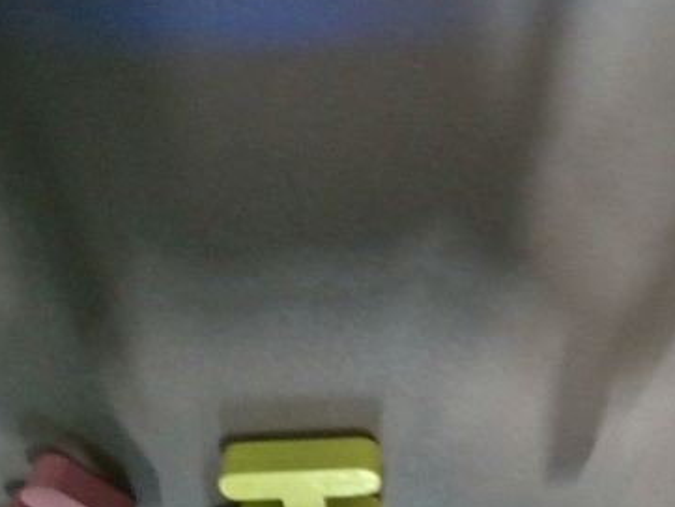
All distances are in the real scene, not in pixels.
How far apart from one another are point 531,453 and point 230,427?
0.062m

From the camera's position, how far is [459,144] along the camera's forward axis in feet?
0.338

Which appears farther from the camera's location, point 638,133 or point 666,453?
point 666,453

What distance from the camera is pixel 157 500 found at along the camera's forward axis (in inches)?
6.22

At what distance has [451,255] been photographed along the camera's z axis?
115 mm

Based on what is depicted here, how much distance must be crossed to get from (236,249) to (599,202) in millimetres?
56

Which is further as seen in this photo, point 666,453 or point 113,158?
point 666,453

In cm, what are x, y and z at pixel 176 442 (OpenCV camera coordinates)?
(-3.2, 3.8, 14.5)

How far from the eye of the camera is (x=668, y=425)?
141 millimetres

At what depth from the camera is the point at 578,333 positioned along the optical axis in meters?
0.125

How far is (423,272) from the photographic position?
0.117m

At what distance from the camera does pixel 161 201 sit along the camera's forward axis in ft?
0.362

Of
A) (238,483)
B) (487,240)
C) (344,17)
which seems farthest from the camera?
(238,483)

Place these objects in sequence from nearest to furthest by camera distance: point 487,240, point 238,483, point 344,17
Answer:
point 344,17 → point 487,240 → point 238,483

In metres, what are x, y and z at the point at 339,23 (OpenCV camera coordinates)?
(0.001, -0.028, 0.093)

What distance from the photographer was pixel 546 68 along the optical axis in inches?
3.76

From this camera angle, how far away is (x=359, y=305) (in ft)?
0.400

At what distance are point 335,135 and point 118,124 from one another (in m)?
0.029

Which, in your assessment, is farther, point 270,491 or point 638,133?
point 270,491

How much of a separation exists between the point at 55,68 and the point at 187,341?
0.050 metres

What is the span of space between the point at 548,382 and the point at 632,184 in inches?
1.76

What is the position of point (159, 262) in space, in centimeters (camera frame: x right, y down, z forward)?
(-2.7, 0.2, 11.8)

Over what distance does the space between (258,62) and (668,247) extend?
0.070 m
